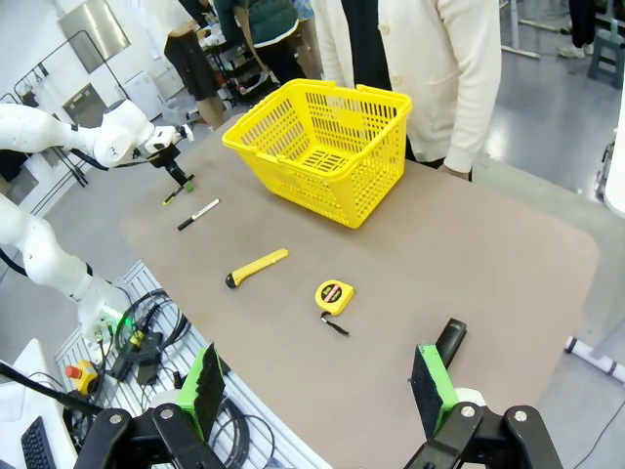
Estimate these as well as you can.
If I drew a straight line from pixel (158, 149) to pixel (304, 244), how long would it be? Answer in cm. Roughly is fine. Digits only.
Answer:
49
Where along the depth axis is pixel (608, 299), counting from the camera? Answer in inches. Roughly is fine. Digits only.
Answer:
47
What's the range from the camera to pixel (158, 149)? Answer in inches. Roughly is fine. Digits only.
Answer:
34
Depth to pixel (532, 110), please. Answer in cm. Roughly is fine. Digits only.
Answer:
207
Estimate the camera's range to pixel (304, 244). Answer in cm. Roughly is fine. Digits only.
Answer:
74
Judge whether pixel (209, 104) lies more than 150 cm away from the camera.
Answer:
Yep.
